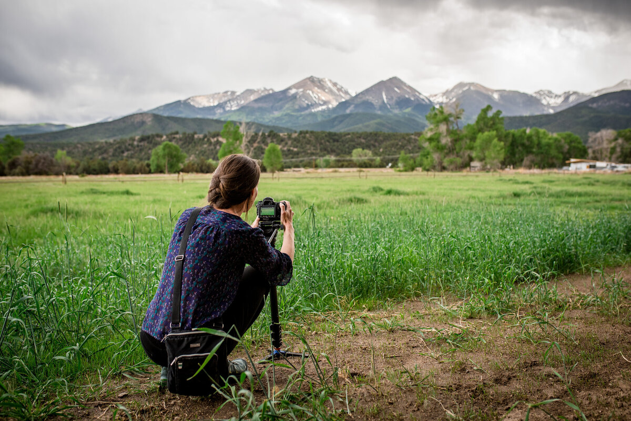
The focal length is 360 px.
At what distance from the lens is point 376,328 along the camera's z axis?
3557mm

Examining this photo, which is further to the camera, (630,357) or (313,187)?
(313,187)

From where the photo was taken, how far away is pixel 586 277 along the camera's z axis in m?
5.22

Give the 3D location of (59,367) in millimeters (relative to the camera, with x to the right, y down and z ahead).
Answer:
(-1991, 1221, 2826)

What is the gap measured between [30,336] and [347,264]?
324cm

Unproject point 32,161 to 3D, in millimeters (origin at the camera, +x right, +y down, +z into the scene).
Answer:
(-30832, -5325, 39625)

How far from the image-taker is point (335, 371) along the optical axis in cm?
245

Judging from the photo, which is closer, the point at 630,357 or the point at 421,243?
the point at 630,357

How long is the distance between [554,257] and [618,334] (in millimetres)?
2426

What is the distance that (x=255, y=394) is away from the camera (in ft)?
8.16

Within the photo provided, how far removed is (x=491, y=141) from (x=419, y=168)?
46.0 ft

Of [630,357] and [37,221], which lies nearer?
[630,357]

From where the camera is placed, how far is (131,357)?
3.05m

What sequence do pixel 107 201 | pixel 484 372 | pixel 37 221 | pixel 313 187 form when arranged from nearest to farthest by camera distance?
pixel 484 372
pixel 37 221
pixel 107 201
pixel 313 187

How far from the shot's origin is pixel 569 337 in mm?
3217

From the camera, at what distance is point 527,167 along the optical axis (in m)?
70.9

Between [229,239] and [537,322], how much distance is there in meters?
2.93

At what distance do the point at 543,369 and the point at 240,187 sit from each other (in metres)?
2.58

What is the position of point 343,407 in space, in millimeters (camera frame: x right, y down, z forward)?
(176, 1253, 2318)

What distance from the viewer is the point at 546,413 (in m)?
2.18

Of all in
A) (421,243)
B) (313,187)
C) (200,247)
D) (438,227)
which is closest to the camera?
(200,247)

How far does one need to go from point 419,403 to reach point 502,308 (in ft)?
6.99

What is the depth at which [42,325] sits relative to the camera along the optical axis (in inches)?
124
